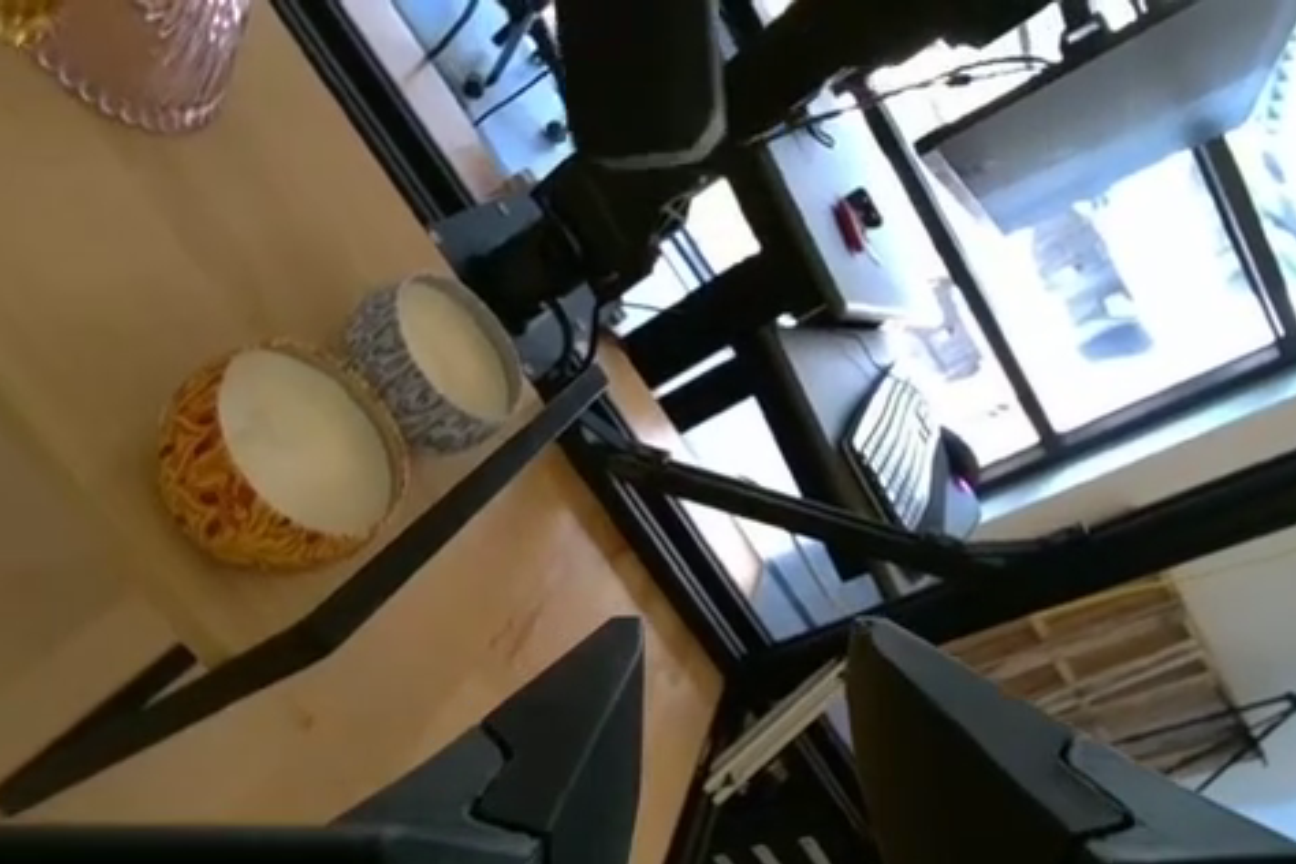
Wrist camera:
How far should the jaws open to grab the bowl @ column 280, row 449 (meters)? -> 0.059 m
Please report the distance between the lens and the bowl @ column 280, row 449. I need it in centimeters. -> 22.6 cm
